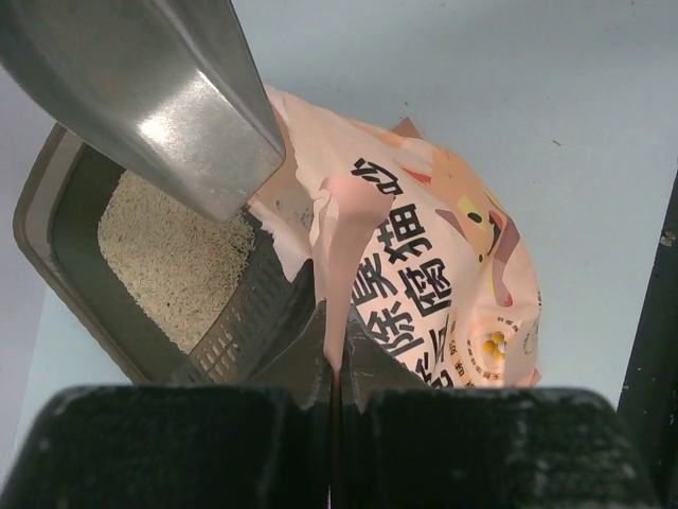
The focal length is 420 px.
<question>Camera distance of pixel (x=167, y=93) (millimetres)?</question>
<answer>174 millimetres.</answer>
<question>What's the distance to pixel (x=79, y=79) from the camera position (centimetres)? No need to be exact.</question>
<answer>15 centimetres.</answer>
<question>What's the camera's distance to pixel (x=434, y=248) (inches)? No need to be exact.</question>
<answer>8 inches.</answer>
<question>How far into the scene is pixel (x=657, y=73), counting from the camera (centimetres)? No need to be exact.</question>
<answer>32 centimetres.</answer>
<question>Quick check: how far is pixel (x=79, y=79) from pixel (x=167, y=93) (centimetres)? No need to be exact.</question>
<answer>3 centimetres.</answer>
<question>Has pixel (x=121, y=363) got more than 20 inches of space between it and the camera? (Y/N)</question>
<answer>N.</answer>
